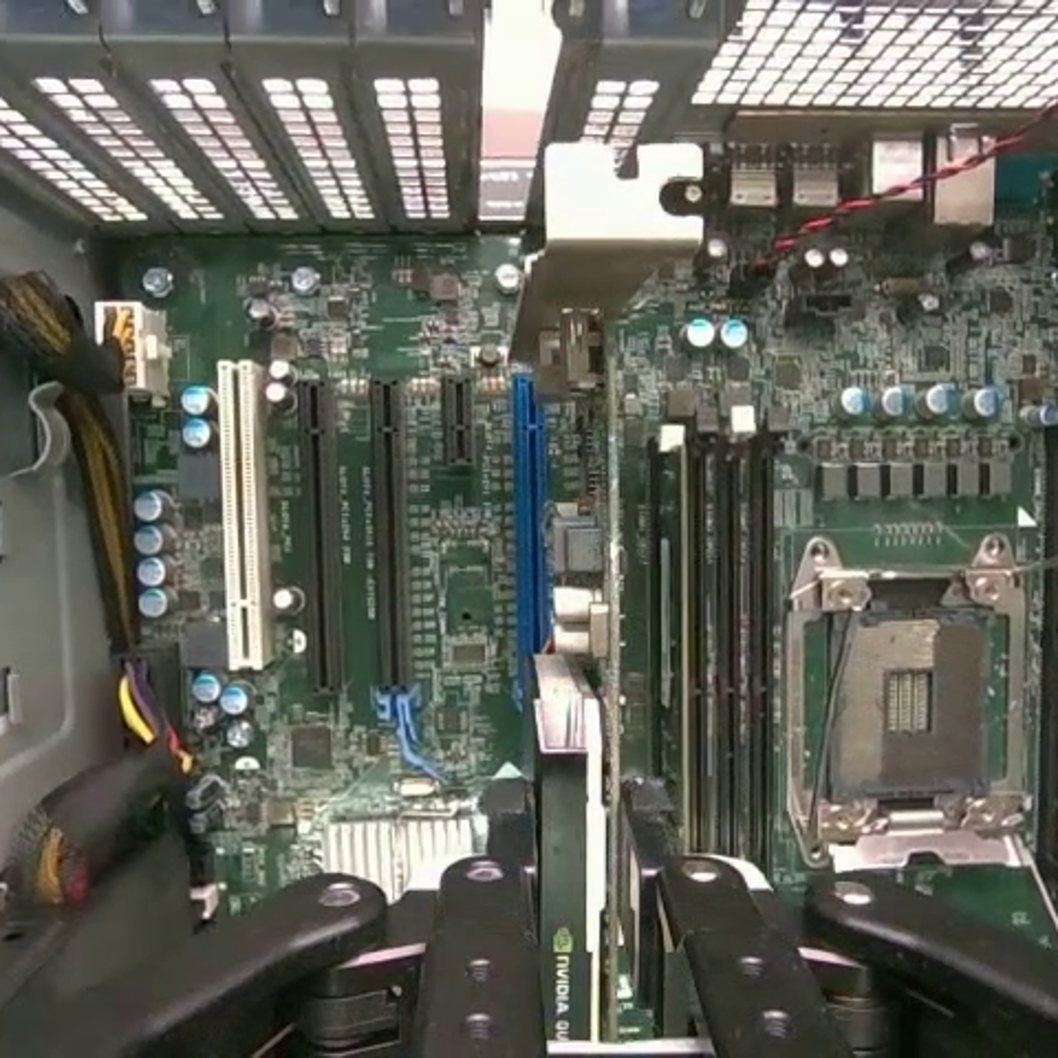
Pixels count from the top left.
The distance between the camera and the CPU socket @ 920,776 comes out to 0.267 metres.
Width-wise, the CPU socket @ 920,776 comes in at 0.076 metres.
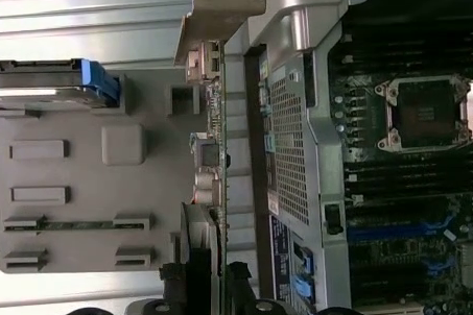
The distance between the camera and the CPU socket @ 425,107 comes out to 0.412 metres.
